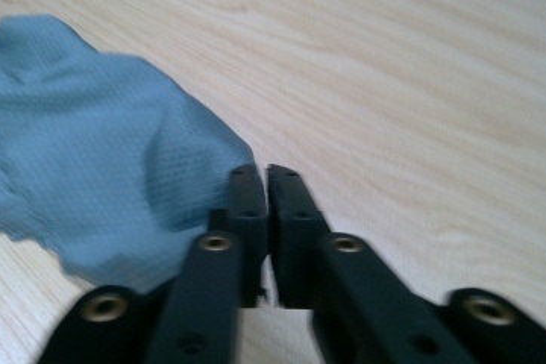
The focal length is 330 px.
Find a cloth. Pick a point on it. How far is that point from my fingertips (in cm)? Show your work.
Where the fingertips would meet: at (260, 207), depth ≈ 11.2 cm
Cloth: at (82, 161), depth ≈ 12.3 cm
Ahead = object depth - fingertip depth = 12.3 - 11.2 = 1.1 cm
Right of the fingertips ≈ -6.6 cm
Down from the fingertips ≈ -1.6 cm
Distance = sqrt(ahead^2 + right^2 + down^2) = sqrt(1.1^2 + (-6.6)^2 + (-1.6)^2) = 6.9 cm
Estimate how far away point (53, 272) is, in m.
0.125
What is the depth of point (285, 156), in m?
0.161
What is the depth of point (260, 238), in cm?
7.8
